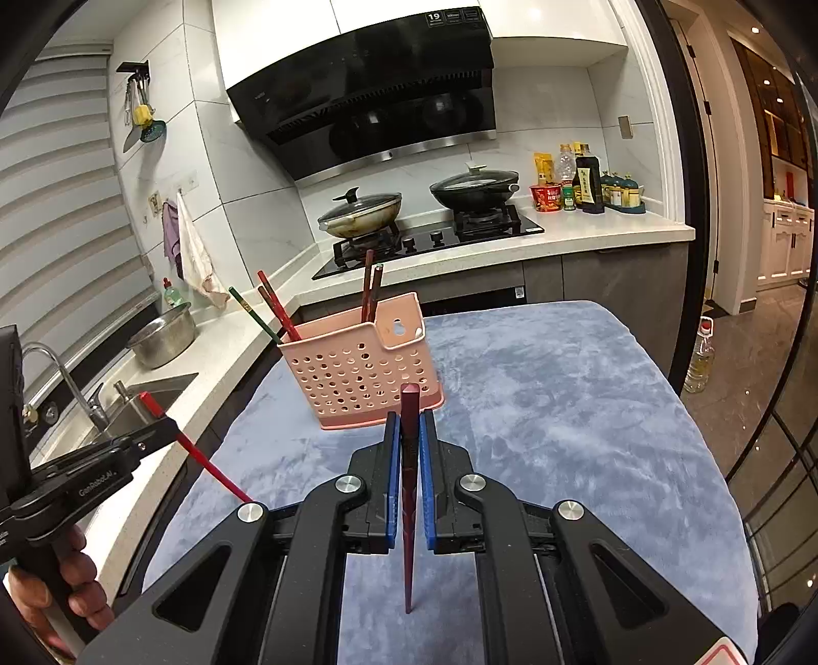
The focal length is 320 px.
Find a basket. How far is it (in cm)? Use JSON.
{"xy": [350, 368], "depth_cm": 38.9}
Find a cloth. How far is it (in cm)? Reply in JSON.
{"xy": [558, 407], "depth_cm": 34.7}
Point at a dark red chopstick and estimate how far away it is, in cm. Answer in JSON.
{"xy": [152, 405], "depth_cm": 16.6}
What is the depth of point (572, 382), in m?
0.373
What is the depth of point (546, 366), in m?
0.416
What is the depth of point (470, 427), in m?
0.368
